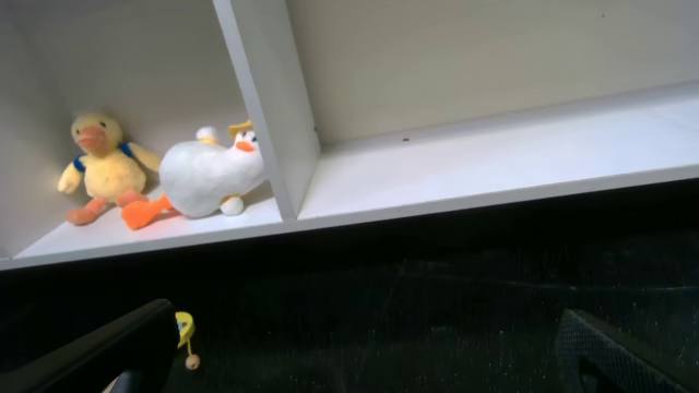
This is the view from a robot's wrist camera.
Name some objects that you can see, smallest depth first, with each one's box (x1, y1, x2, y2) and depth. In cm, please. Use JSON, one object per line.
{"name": "white plush duck", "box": [122, 121, 265, 229], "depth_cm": 34.0}
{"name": "yellow plush duck", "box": [58, 114, 161, 225], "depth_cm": 42.8}

